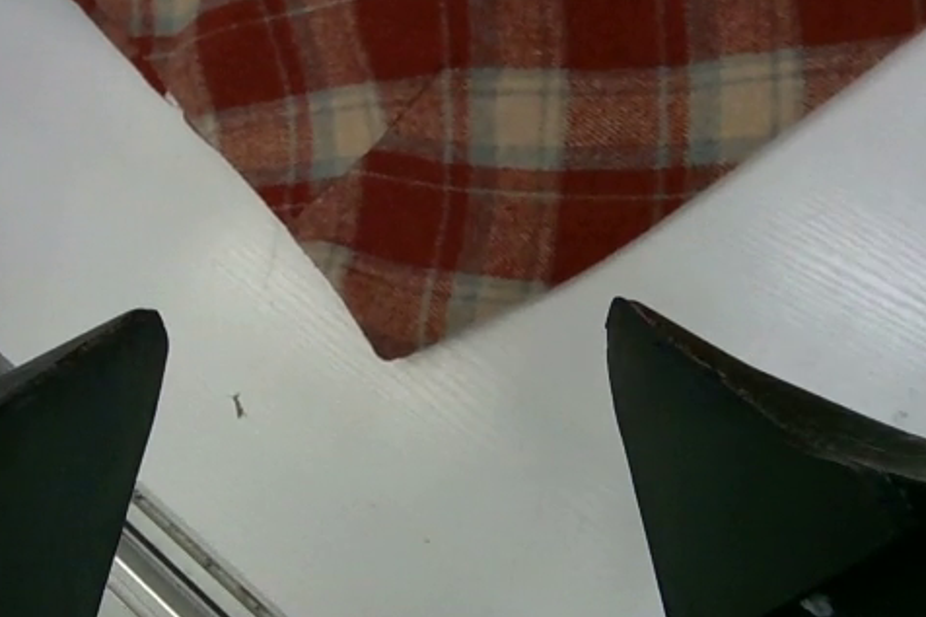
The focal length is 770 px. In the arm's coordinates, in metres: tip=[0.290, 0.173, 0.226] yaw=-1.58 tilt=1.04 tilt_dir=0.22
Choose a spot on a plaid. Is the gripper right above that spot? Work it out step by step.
Plaid: pixel (481, 0)
Where the gripper would land: (563, 316)
Error right in the picture: about -0.028 m
Error up in the picture: about 0.140 m
Picture right, in the arm's axes = (cos(yaw), sin(yaw)) = (cos(-1.58), sin(-1.58)) = (-0.009, -1.000)
Picture up, in the arm's axes = (-sin(yaw), cos(yaw)) = (1.000, -0.009)
Move = error right * picture right + error up * picture up = -0.028 * (-0.009, -1.000) + 0.140 * (1.000, -0.009) = (0.140, 0.027) m
New position = tip + move = (0.290, 0.173) + (0.140, 0.027) = (0.430, 0.200) m
Distance to move = sqrt(0.140^2 + 0.027^2) = 0.143 m
Lined up (within 0.02 m)? 0.143 >= 0.02, so no
